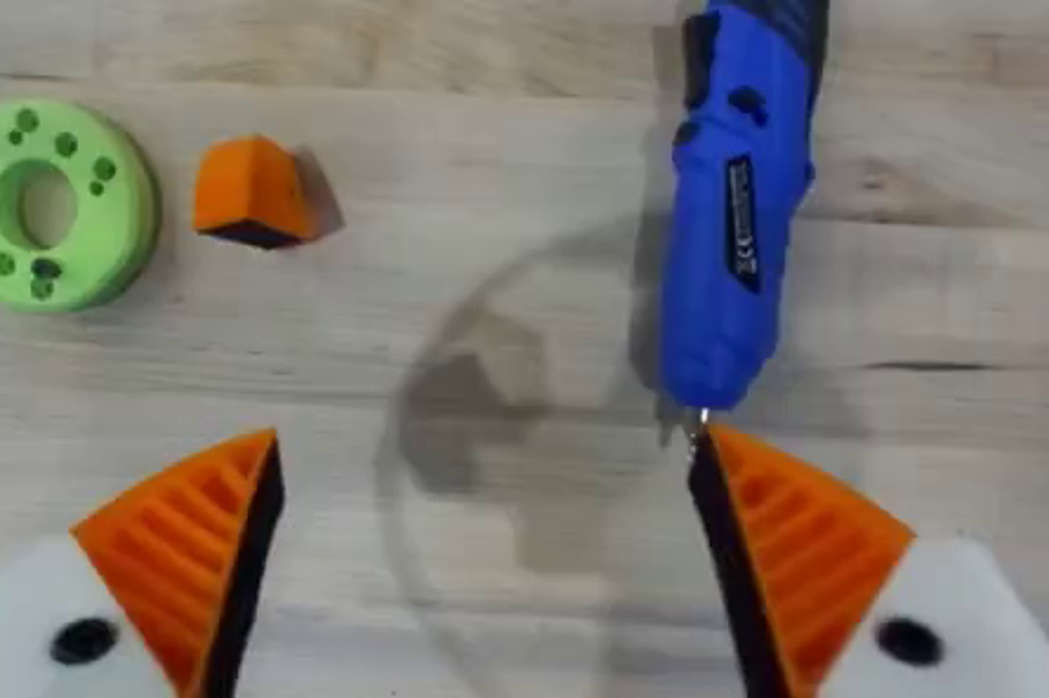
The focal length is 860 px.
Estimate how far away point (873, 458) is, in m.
0.370
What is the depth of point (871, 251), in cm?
36.1
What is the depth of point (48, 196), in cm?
37.9
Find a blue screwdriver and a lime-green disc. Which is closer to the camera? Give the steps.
Blue screwdriver: at (755, 38), depth ≈ 32.0 cm
Lime-green disc: at (31, 137), depth ≈ 35.9 cm
Compare the depths: 32.0 < 35.9
Closer: blue screwdriver
